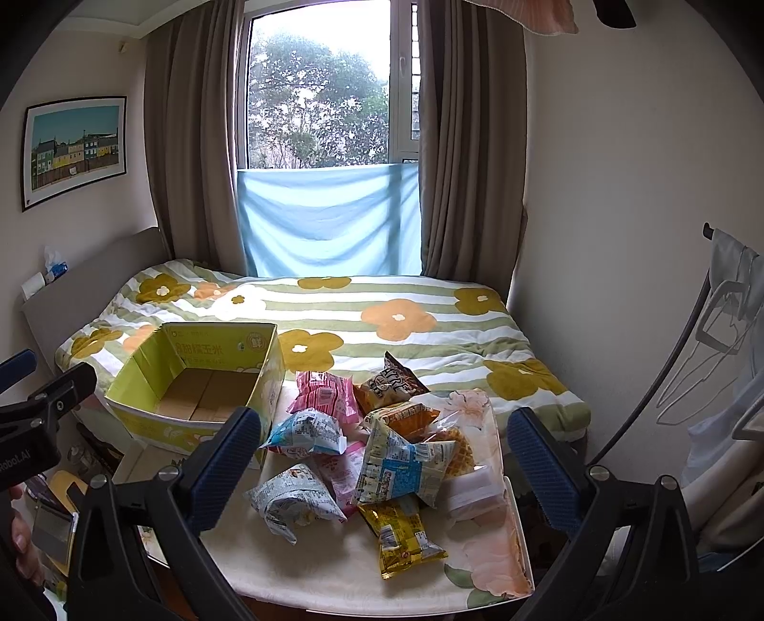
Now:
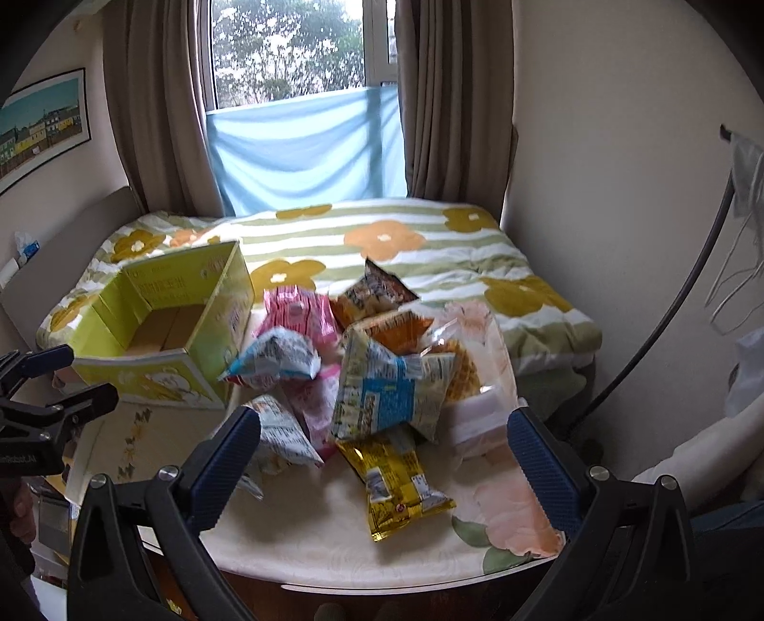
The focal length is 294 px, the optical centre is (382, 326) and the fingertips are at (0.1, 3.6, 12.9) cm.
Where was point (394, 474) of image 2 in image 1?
[402, 530]
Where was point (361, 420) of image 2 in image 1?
[379, 489]
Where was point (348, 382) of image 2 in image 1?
[370, 461]
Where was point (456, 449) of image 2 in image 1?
[450, 514]
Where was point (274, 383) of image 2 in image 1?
[307, 455]
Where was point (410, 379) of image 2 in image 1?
[419, 461]
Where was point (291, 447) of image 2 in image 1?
[322, 506]
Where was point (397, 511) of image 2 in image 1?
[403, 557]
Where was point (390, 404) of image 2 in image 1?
[403, 479]
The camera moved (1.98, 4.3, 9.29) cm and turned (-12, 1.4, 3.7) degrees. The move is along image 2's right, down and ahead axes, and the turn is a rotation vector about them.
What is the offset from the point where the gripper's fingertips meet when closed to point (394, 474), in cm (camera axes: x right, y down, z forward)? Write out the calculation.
Match in image 1: (402, 530)
Lens distortion: too large to triangulate
Depth by eye ≈ 25.8 cm
Right of the camera ≈ 1.2 cm
Down from the camera ≈ 14.3 cm
From the fingertips = (right, down, depth) − fingertips = (1.2, 14.3, 25.8) − (0.1, 3.6, 12.9) = (1.1, 10.7, 12.9) cm
Would closing now pinch that exact spot? no
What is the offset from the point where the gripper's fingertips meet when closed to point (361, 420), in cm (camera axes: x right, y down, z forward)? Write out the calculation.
Match in image 1: (379, 489)
Lens distortion: too large to triangulate
Depth by eye ≈ 28.0 cm
Right of the camera ≈ -2.1 cm
Down from the camera ≈ 9.2 cm
From the fingertips = (right, down, depth) − fingertips = (-2.1, 9.2, 28.0) − (0.1, 3.6, 12.9) = (-2.2, 5.6, 15.1) cm
Would closing now pinch that exact spot? no
